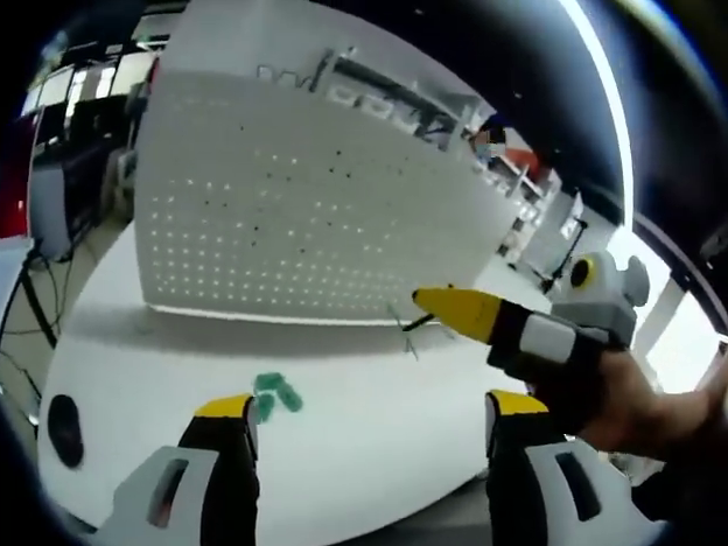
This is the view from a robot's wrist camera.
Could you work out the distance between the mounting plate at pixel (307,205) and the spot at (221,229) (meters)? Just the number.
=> 0.127
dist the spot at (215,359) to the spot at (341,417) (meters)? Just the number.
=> 0.211
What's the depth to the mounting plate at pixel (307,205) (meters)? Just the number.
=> 0.331
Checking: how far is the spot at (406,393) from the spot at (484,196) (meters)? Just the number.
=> 0.407
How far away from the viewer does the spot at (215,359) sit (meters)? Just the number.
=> 0.314
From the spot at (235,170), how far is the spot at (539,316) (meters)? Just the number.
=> 0.335
